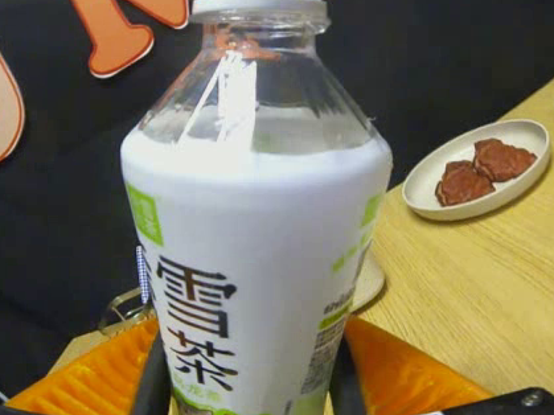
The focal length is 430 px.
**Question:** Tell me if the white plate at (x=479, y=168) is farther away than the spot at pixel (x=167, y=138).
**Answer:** Yes.

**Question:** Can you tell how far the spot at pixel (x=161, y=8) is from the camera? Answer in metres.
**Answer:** The depth is 0.55 metres.

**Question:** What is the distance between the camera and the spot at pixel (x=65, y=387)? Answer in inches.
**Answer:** Roughly 4 inches from the viewpoint.

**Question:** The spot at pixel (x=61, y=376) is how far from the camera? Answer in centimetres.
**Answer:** 10 centimetres.

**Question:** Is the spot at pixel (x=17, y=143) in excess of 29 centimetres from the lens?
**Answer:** Yes.

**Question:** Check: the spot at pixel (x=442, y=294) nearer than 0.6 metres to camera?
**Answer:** Yes.

